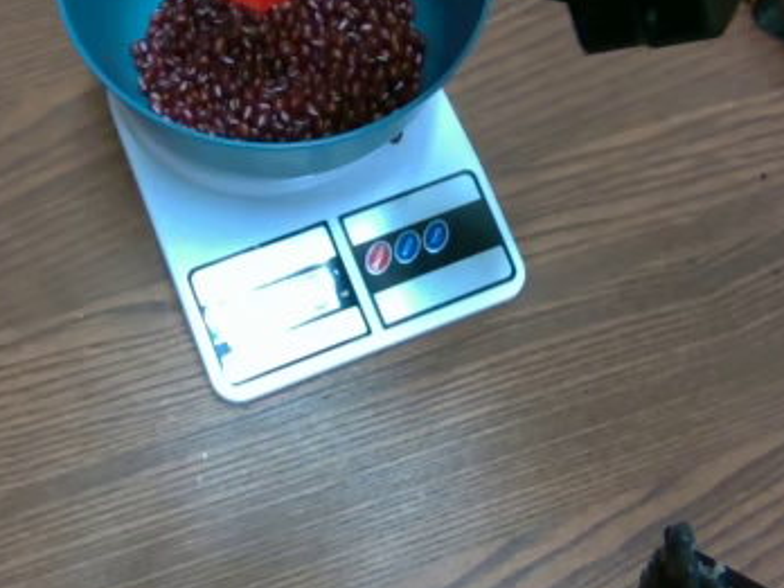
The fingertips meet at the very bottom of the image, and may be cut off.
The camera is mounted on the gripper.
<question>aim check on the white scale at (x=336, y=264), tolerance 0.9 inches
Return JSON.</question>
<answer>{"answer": false}</answer>
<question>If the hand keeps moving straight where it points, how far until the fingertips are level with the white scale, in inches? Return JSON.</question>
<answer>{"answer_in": 9.3}</answer>
